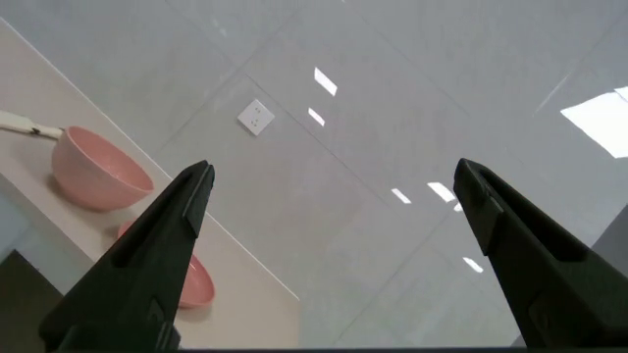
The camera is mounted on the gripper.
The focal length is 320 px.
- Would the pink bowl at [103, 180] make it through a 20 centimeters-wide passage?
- yes
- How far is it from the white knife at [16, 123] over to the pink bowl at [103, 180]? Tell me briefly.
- Estimated: 20.7 centimeters.
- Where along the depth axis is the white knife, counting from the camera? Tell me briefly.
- I'd say 49.5 centimeters.
